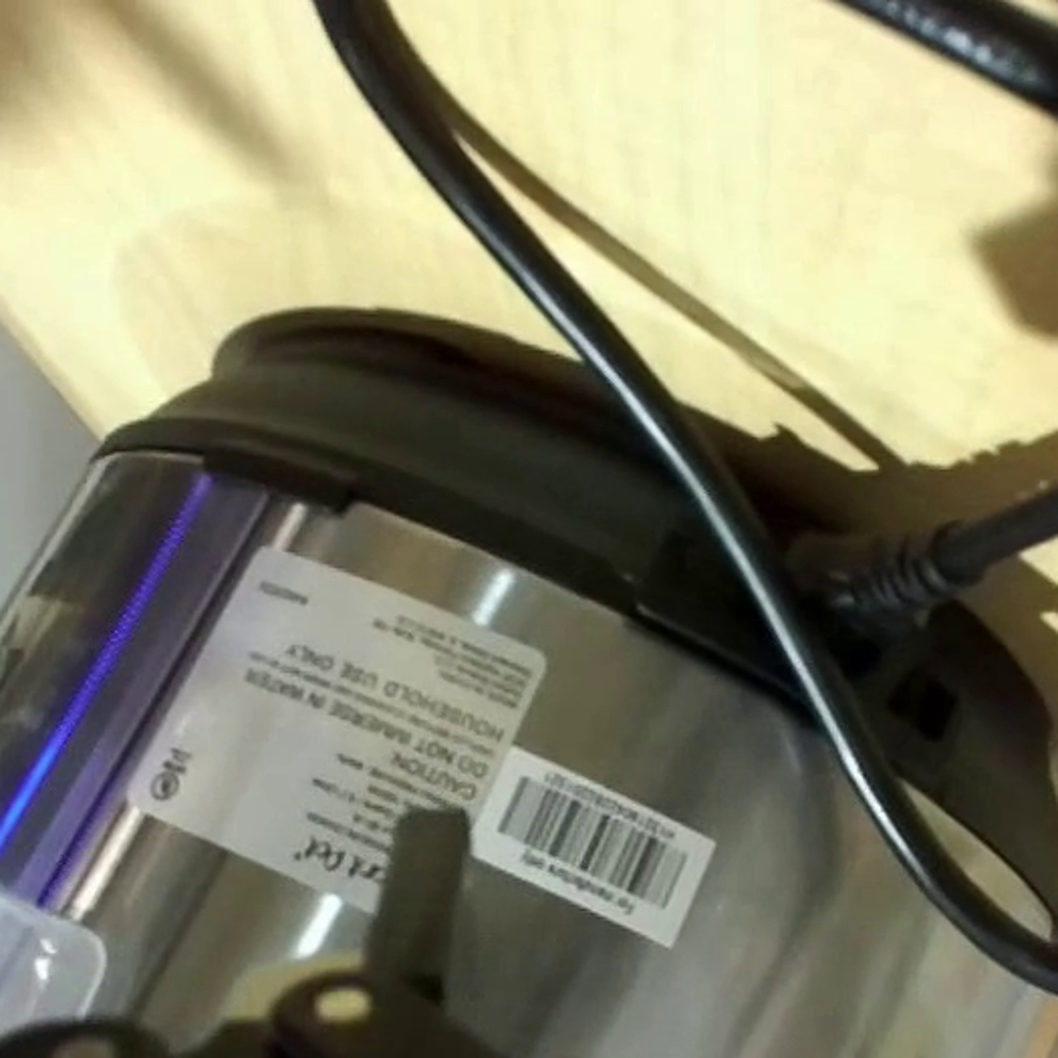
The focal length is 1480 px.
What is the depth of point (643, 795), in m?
0.256
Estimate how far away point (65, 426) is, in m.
1.912
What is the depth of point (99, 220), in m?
0.328
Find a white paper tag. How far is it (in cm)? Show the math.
Location: (351, 702)
Edge pixels: (193, 664), (480, 794)
Apparent size = √((480 − 193)² + (794 − 664)²) = 315 px
Actual size ≈ 5.8 cm
Distance from the camera = focal length × actual size ÷ apparent size = 1480 × 5.8 ÷ 315 = 27.3 cm
